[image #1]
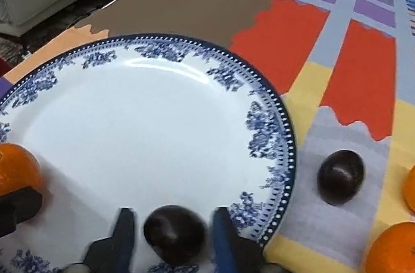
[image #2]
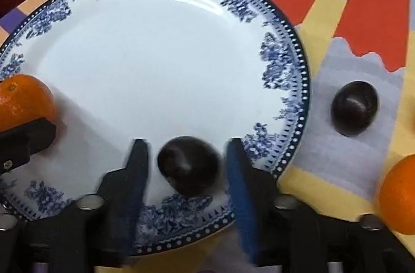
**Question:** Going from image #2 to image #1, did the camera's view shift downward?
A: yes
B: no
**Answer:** B: no

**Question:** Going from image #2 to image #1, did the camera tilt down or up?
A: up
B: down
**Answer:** A: up

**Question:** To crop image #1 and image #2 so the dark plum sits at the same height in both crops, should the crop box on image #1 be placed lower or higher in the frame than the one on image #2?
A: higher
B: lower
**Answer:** B: lower

